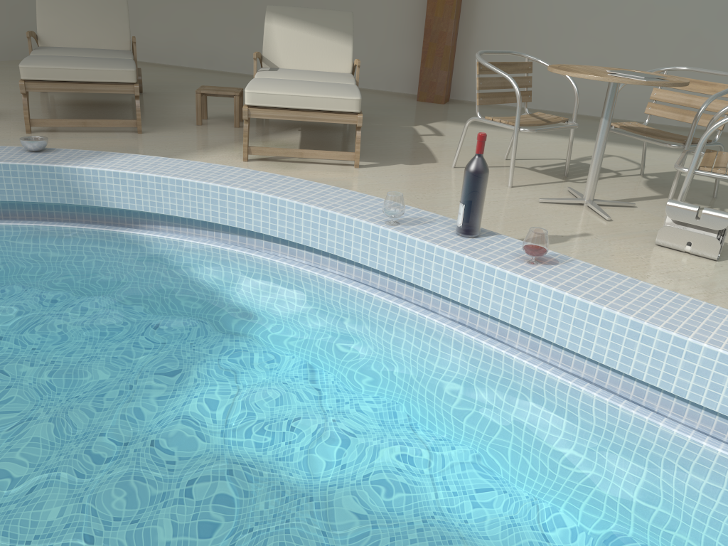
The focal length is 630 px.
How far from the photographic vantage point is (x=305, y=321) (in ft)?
8.54

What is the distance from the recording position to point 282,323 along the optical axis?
2570mm

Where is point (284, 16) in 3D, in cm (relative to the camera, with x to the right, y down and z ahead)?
(-64, -205, 504)

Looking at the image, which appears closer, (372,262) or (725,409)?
(725,409)

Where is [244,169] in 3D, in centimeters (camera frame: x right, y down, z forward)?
(-65, -56, 342)

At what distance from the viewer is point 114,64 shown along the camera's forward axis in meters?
4.28

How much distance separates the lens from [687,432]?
6.83 ft

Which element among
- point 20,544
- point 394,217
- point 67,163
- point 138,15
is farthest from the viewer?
point 138,15

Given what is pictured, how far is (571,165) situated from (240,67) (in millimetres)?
4593

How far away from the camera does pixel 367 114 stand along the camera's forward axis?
5.78 meters

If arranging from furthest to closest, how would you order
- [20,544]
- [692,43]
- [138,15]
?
[138,15] → [692,43] → [20,544]

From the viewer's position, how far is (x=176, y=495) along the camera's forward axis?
1.67m

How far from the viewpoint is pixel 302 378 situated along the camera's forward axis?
2.22m

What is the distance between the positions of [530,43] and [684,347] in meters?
5.23

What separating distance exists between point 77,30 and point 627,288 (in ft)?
15.8

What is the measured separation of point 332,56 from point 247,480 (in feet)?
12.9

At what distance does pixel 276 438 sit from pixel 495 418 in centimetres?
72

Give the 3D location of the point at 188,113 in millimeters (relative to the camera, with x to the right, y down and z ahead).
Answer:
(-1443, -1309, 5172)

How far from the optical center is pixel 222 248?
3253mm

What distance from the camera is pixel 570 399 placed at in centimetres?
222

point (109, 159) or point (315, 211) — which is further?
point (109, 159)

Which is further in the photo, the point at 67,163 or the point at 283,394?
the point at 67,163

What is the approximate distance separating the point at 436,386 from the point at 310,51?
11.5ft
